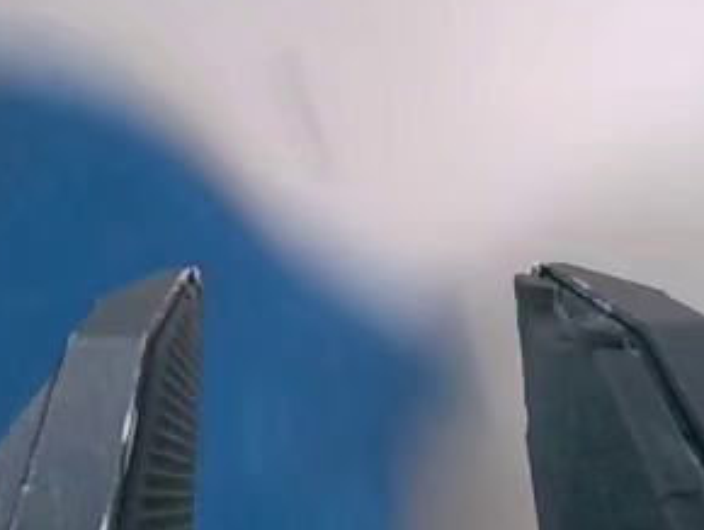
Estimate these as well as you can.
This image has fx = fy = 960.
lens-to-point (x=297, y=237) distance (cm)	20.9
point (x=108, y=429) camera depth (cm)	6.8
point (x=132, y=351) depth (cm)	7.5
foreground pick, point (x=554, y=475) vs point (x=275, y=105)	point (x=554, y=475)
